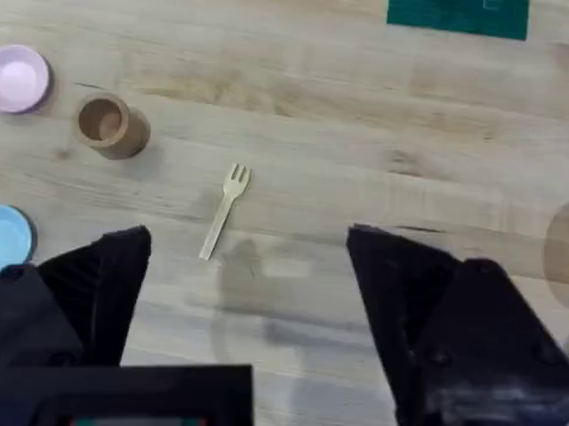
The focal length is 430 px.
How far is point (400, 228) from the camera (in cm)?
47.7
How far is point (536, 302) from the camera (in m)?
0.467
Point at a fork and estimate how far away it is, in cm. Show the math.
Location: (225, 210)
Edges: (199, 257), (244, 166)
Span in the image = sqrt((244 - 199)^2 + (257 - 166)^2) = 102 px
Actual span ≈ 11.3 cm
Distance = focal length * actual span / span in the image = 430 * 11.3 / 102 = 47.6 cm
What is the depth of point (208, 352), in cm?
46.6
